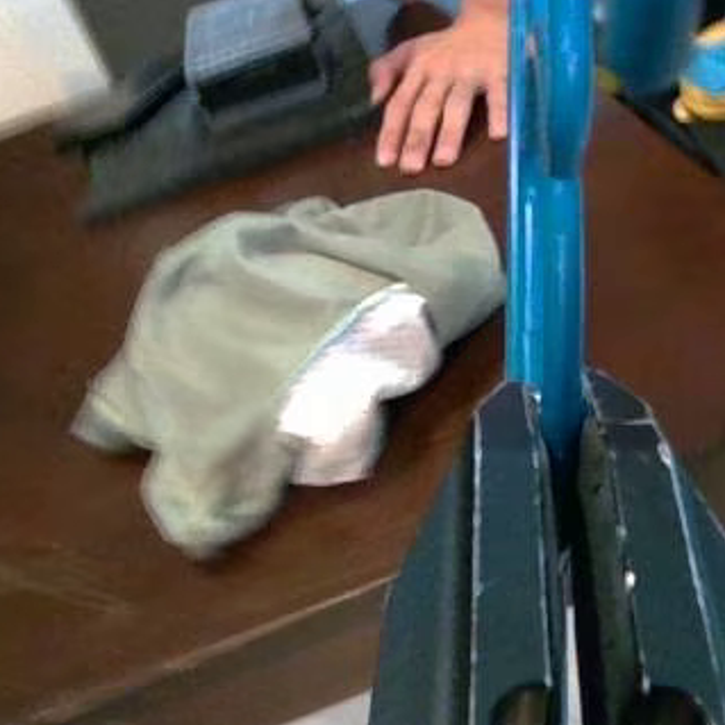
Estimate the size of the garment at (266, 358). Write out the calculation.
Actual size ≈ 16.5 cm
Endpoints: (148, 508), (396, 194)
Size in pixels = √((396 − 148)² + (508 − 194)²) = 400 px
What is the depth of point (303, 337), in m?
0.336
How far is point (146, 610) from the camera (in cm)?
30.3
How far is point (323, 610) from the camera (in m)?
0.289
